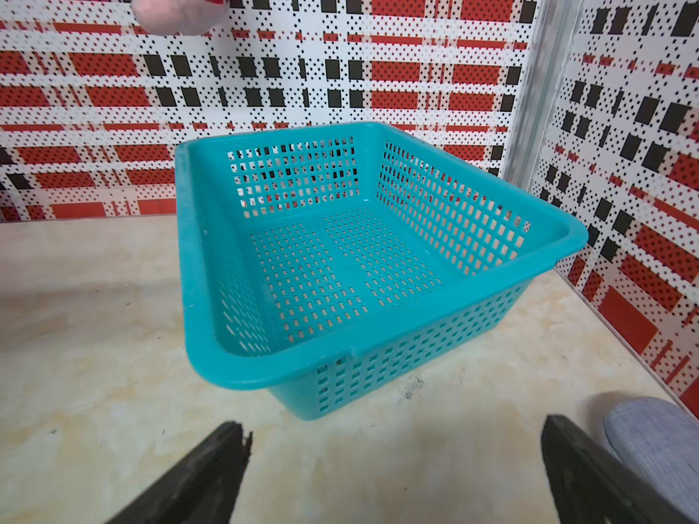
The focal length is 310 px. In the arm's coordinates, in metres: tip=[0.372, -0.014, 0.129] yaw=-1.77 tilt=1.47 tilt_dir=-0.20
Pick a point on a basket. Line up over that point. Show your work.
Basket: at (361, 250)
Where the gripper would land: below the image
Offset right in the image ≈ -0.038 m
Offset up in the image ≈ 0.284 m
Image right, in the arm's axes = (cos(yaw), sin(yaw)) = (cos(-1.77), sin(-1.77)) = (-0.198, -0.980)
Image up, in the arm's axes = (-sin(yaw), cos(yaw)) = (0.980, -0.198)
Move = offset right · image right + offset up · image up = -0.038 · (-0.198, -0.980) + 0.284 · (0.980, -0.198) = (0.286, -0.019) m
New position = tip + move = (0.372, -0.014) + (0.286, -0.019) = (0.658, -0.033) m
Distance to move = √(0.286² + (-0.019)²) = 0.287 m
Lined up already (within 0.02 m)? 0.287 ≥ 0.02, so no
